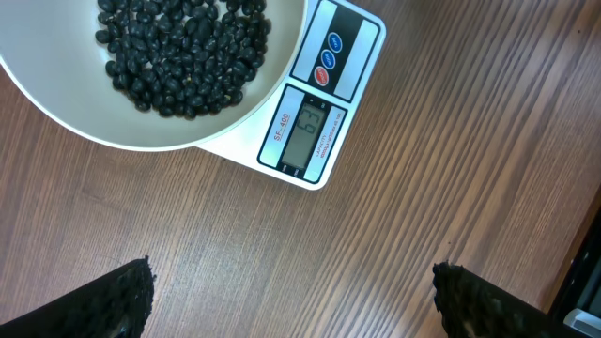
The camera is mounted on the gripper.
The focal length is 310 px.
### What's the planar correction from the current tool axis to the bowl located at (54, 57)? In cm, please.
left: 15.0 cm and up: 5.3 cm

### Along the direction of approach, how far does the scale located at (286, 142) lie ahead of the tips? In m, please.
0.164 m

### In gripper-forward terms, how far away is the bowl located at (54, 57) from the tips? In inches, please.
4.9 in

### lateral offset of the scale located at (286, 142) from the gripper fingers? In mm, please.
left: 12 mm

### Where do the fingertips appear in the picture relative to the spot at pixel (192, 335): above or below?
above

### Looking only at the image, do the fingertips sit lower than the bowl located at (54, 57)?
yes

